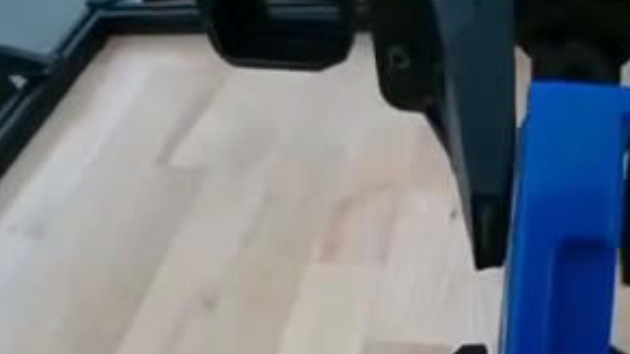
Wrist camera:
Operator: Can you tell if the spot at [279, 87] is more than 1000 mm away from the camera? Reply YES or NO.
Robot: NO
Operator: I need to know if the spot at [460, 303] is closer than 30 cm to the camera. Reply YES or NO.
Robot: NO
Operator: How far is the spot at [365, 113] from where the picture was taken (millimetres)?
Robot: roughly 511 mm
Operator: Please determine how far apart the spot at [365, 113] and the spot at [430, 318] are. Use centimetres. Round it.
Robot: roughly 19 cm
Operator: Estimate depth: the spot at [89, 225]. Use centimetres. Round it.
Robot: roughly 50 cm
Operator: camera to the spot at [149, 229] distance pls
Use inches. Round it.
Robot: roughly 19 in
